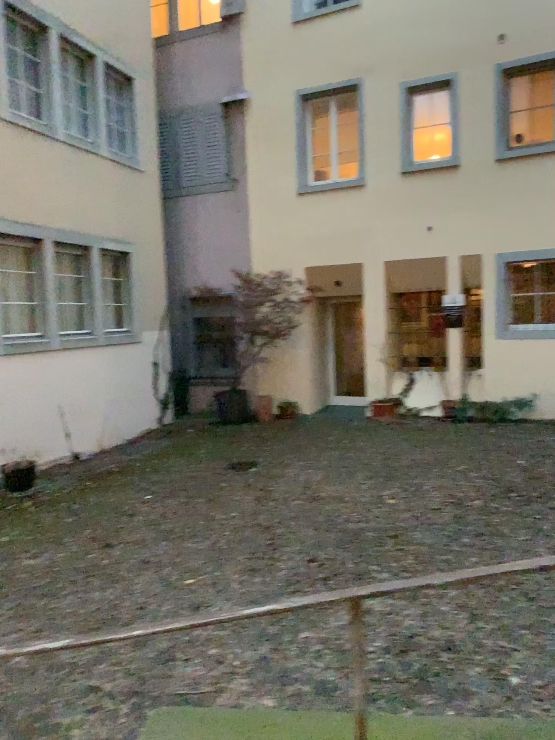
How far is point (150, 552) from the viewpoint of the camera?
4.68 metres

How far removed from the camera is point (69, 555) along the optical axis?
183 inches

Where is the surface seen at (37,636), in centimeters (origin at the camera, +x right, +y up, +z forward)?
(-135, -156, 348)

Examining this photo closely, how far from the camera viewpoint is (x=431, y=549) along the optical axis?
174 inches

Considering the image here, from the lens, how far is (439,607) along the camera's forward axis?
3.51m

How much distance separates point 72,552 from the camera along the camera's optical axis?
15.4 ft

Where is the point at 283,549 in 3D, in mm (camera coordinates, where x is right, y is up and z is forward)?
(53, -1419, 4641)

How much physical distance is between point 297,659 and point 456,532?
2111 millimetres

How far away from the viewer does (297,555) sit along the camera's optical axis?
14.8ft

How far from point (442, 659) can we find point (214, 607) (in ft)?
4.68

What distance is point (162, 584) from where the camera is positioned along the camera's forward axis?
4133 millimetres

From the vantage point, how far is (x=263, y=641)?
3336 mm

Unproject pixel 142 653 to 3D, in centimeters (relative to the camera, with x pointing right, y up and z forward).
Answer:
(-72, -157, 329)

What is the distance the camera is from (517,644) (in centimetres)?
308
